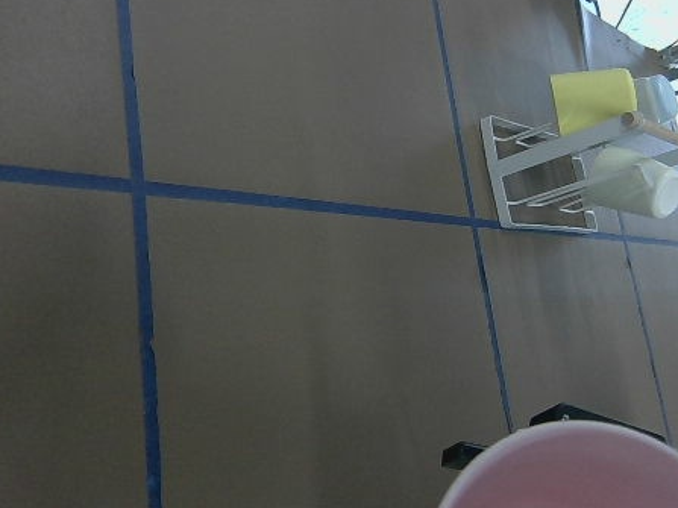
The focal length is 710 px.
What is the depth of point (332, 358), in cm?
55.3
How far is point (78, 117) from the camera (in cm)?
44.4
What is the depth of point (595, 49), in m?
1.175
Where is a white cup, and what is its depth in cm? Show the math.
Pixel: (643, 185)
Edge pixels: (629, 211), (643, 155)
Size in the image = sqrt((643 - 629)^2 + (211 - 155)^2) = 58 px
Physical size: about 6.3 cm
Depth = focal length * physical size / size in the image = 710 * 6.3 / 58 = 77.1 cm
